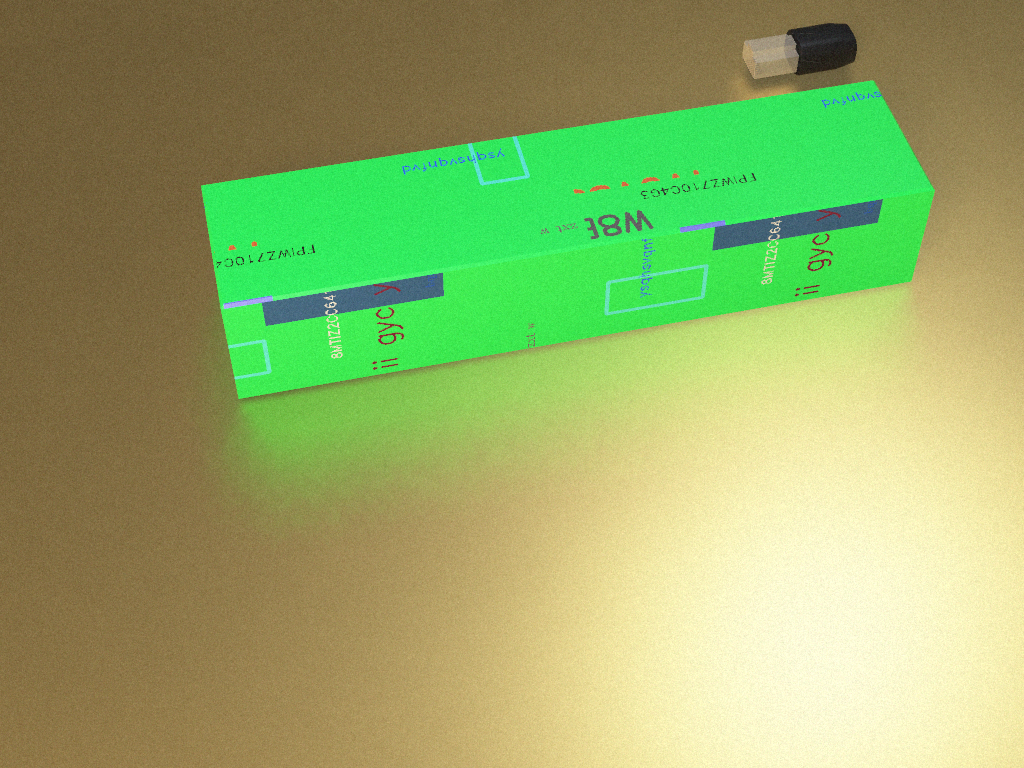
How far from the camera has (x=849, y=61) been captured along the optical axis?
1.833 ft

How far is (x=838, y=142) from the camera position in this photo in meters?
0.48

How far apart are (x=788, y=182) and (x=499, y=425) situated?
105 millimetres

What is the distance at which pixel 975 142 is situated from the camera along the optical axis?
1.771 feet

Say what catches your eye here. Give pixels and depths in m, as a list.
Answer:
- plug [801, 51]: 0.551 m

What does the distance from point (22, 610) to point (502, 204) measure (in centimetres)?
16.5

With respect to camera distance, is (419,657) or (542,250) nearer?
(419,657)

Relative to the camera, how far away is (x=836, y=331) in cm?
48.9

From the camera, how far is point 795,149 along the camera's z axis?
48.2 centimetres

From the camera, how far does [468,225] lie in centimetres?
46.3

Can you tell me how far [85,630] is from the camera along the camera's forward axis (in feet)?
1.40

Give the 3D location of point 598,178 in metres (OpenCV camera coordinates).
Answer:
(0.024, -0.057, 0.474)

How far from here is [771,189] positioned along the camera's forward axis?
47.1 centimetres

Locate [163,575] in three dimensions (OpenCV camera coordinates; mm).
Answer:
(-89, 49, 437)

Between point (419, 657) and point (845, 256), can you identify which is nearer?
point (419, 657)

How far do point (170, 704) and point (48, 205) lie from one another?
18.2 cm

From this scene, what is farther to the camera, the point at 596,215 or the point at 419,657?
the point at 596,215

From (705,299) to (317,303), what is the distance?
11.2 centimetres
